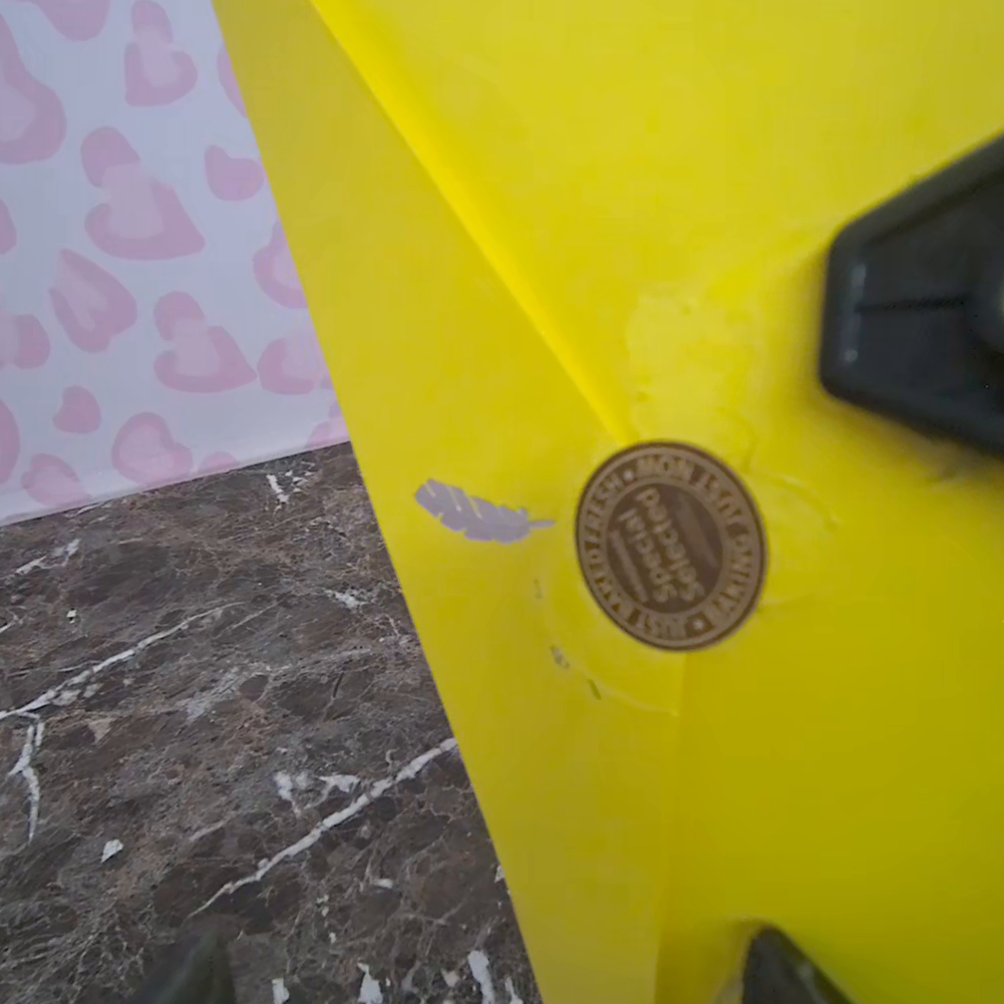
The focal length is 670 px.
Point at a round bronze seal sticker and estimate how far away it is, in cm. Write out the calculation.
Location: (671, 540)
Edges: (577, 546), (765, 546)
Apparent size = 765 - 577 = 188 px
True size ≈ 2.1 cm
Depth = focal length × true size / apparent size = 670 × 2.1 / 188 = 7.5 cm
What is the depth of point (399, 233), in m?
0.085
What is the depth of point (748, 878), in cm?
8.2
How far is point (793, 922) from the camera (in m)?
0.082
